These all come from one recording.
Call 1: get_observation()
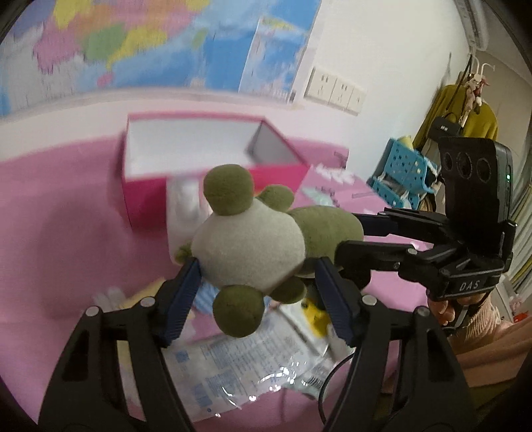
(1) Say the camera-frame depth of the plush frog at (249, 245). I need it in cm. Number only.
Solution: 10.7
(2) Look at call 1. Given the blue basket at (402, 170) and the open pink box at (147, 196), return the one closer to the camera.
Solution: open pink box
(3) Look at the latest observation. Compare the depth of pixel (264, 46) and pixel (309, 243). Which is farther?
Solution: pixel (264, 46)
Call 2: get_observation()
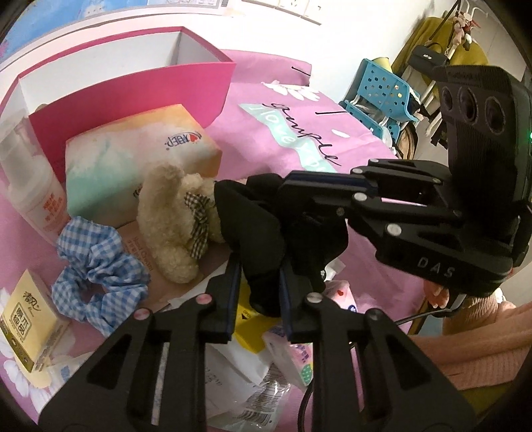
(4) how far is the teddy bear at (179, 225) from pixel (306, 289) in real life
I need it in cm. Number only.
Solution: 8.4
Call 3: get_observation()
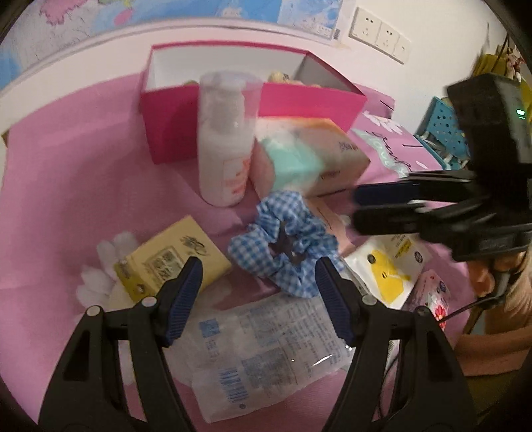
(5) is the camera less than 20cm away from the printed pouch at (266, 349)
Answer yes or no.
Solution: Yes.
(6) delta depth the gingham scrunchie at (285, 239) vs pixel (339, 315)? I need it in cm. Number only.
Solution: 7.6
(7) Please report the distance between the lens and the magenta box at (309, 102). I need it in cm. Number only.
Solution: 20.8
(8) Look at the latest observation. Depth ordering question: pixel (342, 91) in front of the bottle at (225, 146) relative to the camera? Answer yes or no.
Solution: No.
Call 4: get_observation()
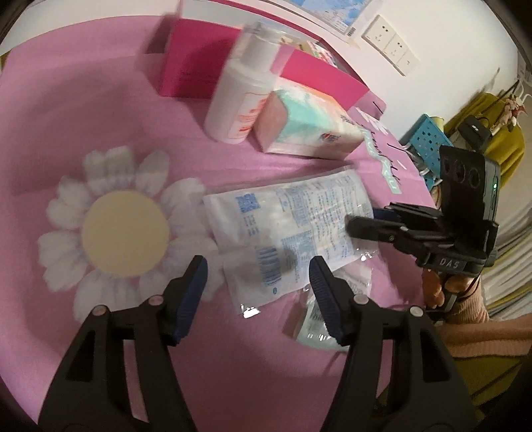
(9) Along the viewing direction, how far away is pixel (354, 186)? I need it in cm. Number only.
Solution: 17.1
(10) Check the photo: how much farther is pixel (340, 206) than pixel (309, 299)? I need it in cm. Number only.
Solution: 2.1
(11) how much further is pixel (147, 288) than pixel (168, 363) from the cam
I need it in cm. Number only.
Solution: 5.6
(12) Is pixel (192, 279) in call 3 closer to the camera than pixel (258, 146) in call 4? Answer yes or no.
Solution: Yes.
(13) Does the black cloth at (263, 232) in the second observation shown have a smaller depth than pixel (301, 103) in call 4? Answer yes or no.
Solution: Yes.
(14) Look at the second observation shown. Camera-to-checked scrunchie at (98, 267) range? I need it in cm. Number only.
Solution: 9.0
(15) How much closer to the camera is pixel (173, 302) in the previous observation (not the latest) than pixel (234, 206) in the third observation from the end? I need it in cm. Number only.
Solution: 4.0
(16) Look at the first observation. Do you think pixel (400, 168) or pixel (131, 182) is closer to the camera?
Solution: pixel (131, 182)
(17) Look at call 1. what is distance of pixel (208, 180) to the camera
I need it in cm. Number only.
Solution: 10.5
